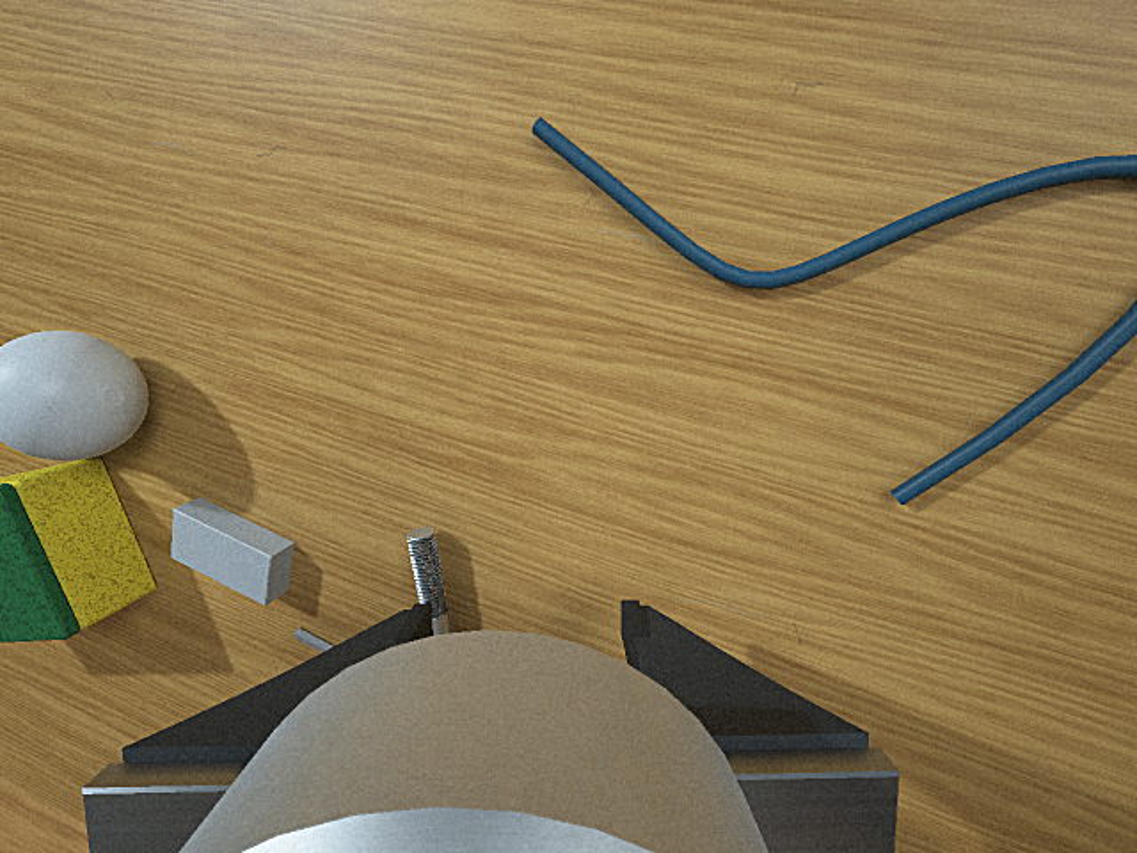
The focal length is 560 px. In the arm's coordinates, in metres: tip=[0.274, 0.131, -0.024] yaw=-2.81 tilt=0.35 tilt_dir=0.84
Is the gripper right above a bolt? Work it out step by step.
Bolt: pixel (429, 576)
Where the gripper would land: (568, 551)
Offset right in the picture ≈ -0.048 m
Offset up in the picture ≈ -0.011 m
Picture right, in the arm's axes = (cos(yaw), sin(yaw)) = (cos(-2.81), sin(-2.81)) = (-0.946, -0.326)
Picture up, in the arm's axes = (-sin(yaw), cos(yaw)) = (0.326, -0.946)
Move = offset right * picture right + offset up * picture up = -0.048 * (-0.946, -0.326) + (-0.011) * (0.326, -0.946) = (0.042, 0.026) m
Target = tip + move = (0.274, 0.131) + (0.042, 0.026) = (0.316, 0.157) m
Distance to move = sqrt(0.042^2 + 0.026^2) = 0.049 m
Lined up (within 0.02 m)? 0.049 >= 0.02, so no
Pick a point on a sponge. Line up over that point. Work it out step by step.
Sponge: pixel (66, 551)
Where the gripper would land: (568, 551)
Offset right in the picture ≈ -0.206 m
Offset up in the picture ≈ -0.016 m
Picture right, in the arm's axes = (cos(yaw), sin(yaw)) = (cos(-2.81), sin(-2.81)) = (-0.946, -0.326)
Picture up, in the arm's axes = (-sin(yaw), cos(yaw)) = (0.326, -0.946)
Move = offset right * picture right + offset up * picture up = -0.206 * (-0.946, -0.326) + (-0.016) * (0.326, -0.946) = (0.190, 0.082) m
Target = tip + move = (0.274, 0.131) + (0.190, 0.082) = (0.464, 0.213) m
Distance to move = sqrt(0.190^2 + 0.082^2) = 0.207 m
Lined up already (within 0.02 m)? 0.207 >= 0.02, so no
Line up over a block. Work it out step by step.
Block: pixel (231, 550)
Where the gripper would land: (568, 551)
Offset right in the picture ≈ -0.136 m
Offset up in the picture ≈ -0.011 m
Picture right, in the arm's axes = (cos(yaw), sin(yaw)) = (cos(-2.81), sin(-2.81)) = (-0.946, -0.326)
Picture up, in the arm's axes = (-sin(yaw), cos(yaw)) = (0.326, -0.946)
Move = offset right * picture right + offset up * picture up = -0.136 * (-0.946, -0.326) + (-0.011) * (0.326, -0.946) = (0.125, 0.055) m
Target = tip + move = (0.274, 0.131) + (0.125, 0.055) = (0.399, 0.186) m
Distance to move = sqrt(0.125^2 + 0.055^2) = 0.137 m
Lined up already (within 0.02 m)? 0.137 >= 0.02, so no
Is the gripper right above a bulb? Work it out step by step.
Bulb: pixel (68, 395)
Where the gripper would land: (568, 551)
Offset right in the picture ≈ -0.166 m
Offset up in the picture ≈ 0.054 m
Picture right, in the arm's axes = (cos(yaw), sin(yaw)) = (cos(-2.81), sin(-2.81)) = (-0.946, -0.326)
Picture up, in the arm's axes = (-sin(yaw), cos(yaw)) = (0.326, -0.946)
Move = offset right * picture right + offset up * picture up = -0.166 * (-0.946, -0.326) + 0.054 * (0.326, -0.946) = (0.175, 0.003) m
Target = tip + move = (0.274, 0.131) + (0.175, 0.003) = (0.449, 0.134) m
Distance to move = sqrt(0.175^2 + 0.003^2) = 0.175 m
Lined up (within 0.02 m)? 0.175 >= 0.02, so no
